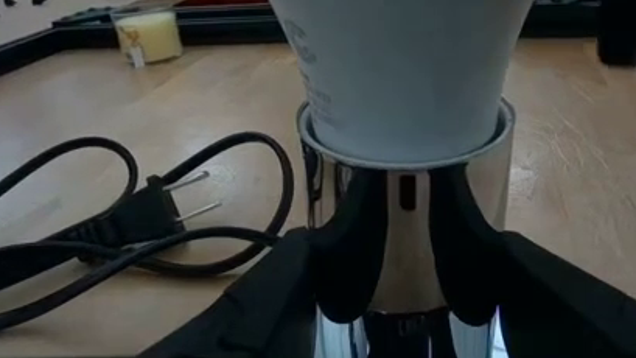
Please tell me whether point (238, 154) or point (192, 349) is farther from the camera. -> point (238, 154)
depth from camera for point (193, 84)
Measure in inches. Round it. -> ~15 in
How far away from the viewer does point (106, 87) sit (inches)? Round it. -> ~15 in
How far is point (426, 200) from me, looking through this camera (inches)? Round it. -> ~3 in
Determine whether point (314, 212) is positioned at a distance of less than 1.8 in from the camera. Write 1 for yes and 0 for no. -> 0
Check whether the distance from the camera to point (395, 27) is below 5 in. Write 1 for yes and 0 for no. -> 1
